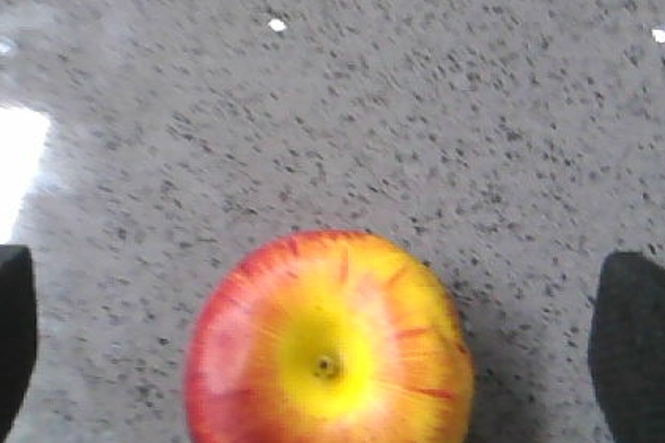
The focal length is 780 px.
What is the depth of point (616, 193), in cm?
25.8
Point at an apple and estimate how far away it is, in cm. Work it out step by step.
Location: (328, 375)
Edges: (185, 372), (471, 372)
Size in the image = 471 - 185 = 286 px
True size ≈ 6.7 cm
Distance from the camera = focal length · true size / size in the image = 780 · 6.7 / 286 = 18.3 cm
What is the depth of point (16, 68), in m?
0.278
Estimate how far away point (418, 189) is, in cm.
25.9
